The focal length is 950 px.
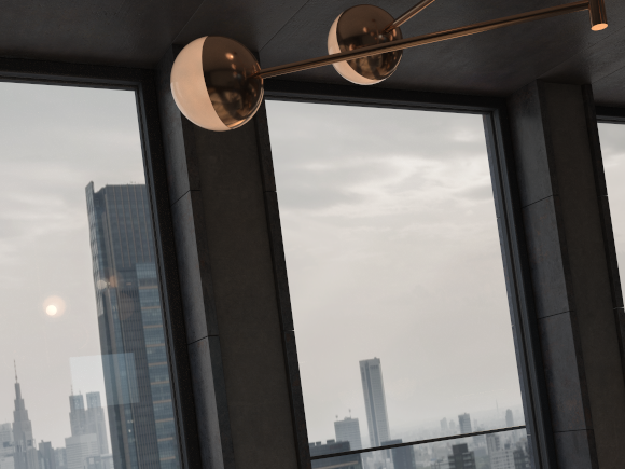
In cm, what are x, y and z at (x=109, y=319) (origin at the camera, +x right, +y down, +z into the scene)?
(-83, 35, 399)

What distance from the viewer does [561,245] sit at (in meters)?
4.77

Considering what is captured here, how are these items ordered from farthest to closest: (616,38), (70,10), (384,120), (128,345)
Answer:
(384,120)
(616,38)
(128,345)
(70,10)

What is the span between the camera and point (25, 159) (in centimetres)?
401

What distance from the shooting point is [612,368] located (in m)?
4.77

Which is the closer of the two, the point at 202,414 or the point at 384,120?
the point at 202,414

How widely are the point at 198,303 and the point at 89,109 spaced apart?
95cm

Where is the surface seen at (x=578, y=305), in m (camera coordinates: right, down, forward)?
(1.35, 0.36, 4.77)

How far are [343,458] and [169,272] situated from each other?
3.76 ft

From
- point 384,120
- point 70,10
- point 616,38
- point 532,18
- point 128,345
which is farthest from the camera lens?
point 384,120

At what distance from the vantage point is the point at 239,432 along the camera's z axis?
382 centimetres

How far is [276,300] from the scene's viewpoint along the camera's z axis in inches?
159

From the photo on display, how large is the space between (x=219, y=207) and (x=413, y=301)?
116cm

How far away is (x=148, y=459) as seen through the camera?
3.90 meters

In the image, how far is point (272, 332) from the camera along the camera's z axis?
399 centimetres

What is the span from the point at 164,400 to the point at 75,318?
0.49m

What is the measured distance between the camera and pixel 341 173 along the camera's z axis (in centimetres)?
464

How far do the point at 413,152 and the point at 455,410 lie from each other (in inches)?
51.5

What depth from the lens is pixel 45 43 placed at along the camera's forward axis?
396 cm

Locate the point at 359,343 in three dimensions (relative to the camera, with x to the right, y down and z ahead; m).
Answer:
(0.22, 0.51, 4.47)

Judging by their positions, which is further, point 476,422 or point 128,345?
point 476,422

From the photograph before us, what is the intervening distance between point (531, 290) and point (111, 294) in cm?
219
